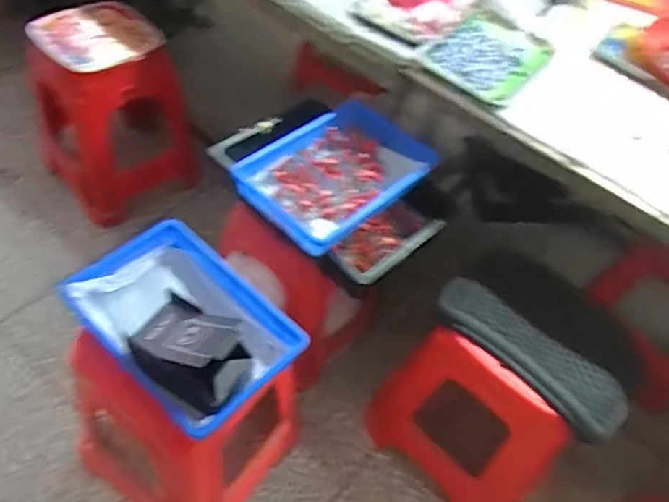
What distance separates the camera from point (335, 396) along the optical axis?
1.394 m

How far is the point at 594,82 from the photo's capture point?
1.180 m

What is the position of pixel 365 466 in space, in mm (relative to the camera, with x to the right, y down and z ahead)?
(72, 501, 1313)

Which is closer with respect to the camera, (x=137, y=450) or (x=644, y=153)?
(x=644, y=153)

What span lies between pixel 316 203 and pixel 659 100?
0.753 metres

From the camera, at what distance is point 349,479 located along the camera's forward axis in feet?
4.270

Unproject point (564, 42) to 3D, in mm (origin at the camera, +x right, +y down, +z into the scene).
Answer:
(503, -456, 1247)

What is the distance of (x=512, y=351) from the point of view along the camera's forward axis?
41.03 inches

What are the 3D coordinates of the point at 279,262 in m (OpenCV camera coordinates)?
(-0.124, 0.025, 1.271)

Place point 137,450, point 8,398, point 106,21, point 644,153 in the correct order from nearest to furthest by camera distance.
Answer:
point 644,153, point 137,450, point 8,398, point 106,21

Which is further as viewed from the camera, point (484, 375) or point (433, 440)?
point (433, 440)

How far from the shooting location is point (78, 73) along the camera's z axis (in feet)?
4.526

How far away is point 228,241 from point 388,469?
0.639m

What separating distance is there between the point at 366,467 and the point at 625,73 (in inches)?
41.33

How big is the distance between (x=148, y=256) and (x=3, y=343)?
2.020 feet

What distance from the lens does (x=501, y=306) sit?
107.9 cm

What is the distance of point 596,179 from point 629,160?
9.8cm

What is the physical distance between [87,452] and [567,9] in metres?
1.475

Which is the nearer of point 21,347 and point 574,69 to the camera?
point 574,69

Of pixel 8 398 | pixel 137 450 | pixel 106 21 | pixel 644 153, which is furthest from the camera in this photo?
pixel 106 21

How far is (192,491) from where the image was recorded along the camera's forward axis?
1.071m

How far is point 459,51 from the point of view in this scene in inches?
44.99

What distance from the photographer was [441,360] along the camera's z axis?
1126 mm
